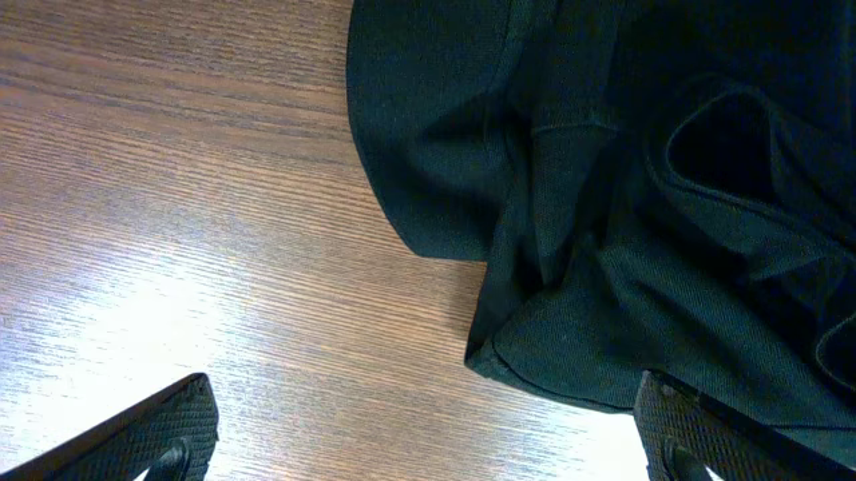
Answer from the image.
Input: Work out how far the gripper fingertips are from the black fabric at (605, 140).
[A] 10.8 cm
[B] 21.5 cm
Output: [A]
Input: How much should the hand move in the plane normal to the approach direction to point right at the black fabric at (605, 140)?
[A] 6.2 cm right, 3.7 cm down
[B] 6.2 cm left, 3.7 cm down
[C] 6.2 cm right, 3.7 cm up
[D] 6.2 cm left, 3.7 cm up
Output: [C]
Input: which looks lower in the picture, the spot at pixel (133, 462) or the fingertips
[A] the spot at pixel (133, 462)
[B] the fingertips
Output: [A]
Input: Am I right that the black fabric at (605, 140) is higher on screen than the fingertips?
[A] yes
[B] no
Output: [A]
